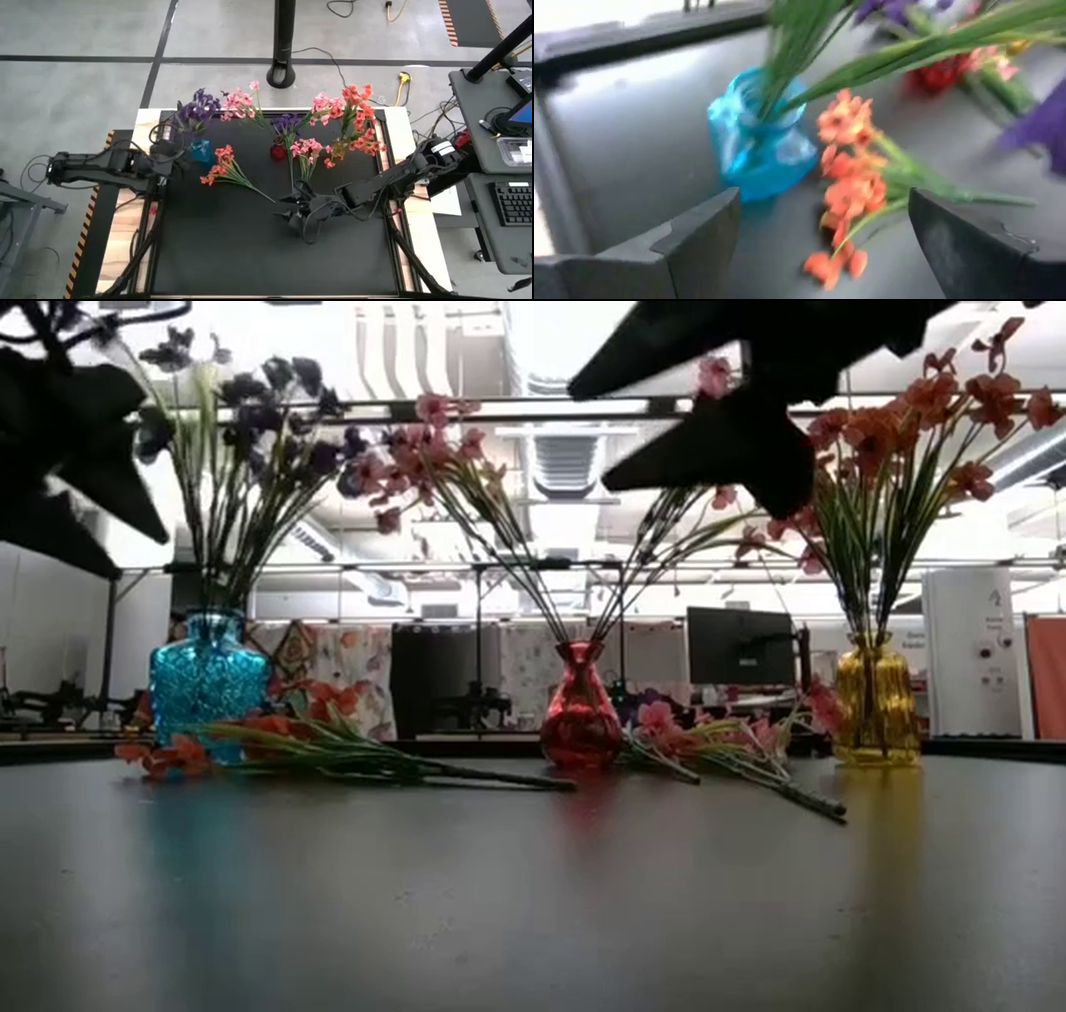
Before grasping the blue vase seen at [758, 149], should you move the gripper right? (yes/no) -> no
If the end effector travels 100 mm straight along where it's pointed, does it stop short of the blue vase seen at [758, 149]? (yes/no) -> no
